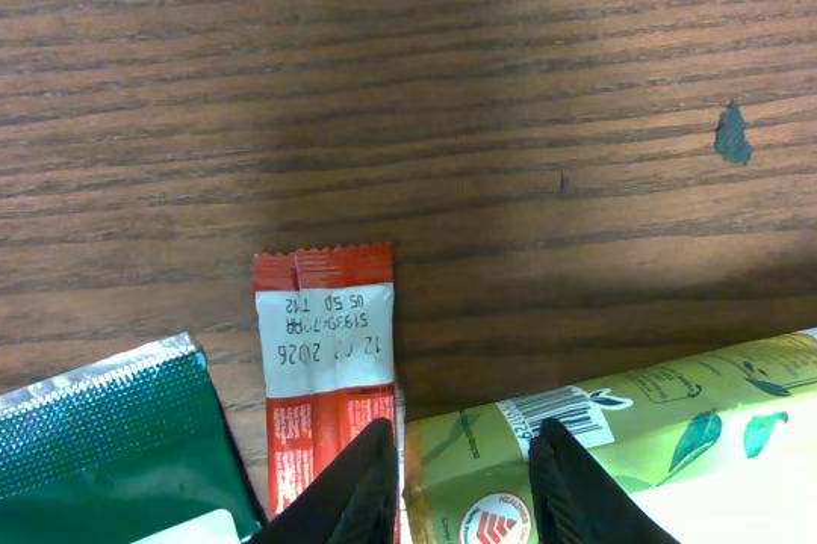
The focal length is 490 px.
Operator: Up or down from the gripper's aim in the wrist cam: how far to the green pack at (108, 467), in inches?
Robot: down 0.9
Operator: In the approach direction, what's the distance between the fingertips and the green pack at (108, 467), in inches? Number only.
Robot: 0.5
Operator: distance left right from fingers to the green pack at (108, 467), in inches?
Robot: left 3.3
